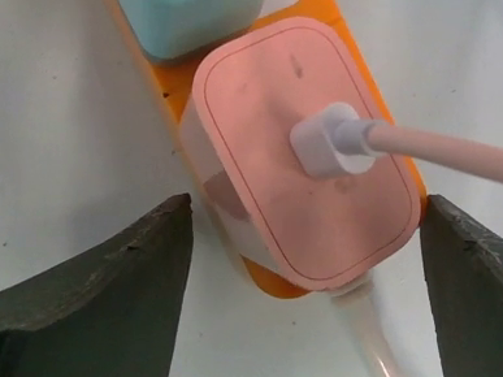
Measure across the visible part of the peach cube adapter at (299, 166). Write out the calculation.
Physical size ≈ 4.2 cm
Opposite edges: (236, 40), (355, 278)
Size in pixels = √((355 − 236)² + (278 − 40)²) = 266 px
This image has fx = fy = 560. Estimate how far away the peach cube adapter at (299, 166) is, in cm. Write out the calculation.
Depth = focal length × physical size / size in pixels = 560 × 4.2 / 266 = 8.8 cm
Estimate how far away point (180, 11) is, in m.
0.088
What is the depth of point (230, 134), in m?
0.086
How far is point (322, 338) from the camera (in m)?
0.159
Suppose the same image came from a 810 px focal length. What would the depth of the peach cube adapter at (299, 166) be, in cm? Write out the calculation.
Depth = focal length × physical size / size in pixels = 810 × 4.2 / 266 = 12.8 cm
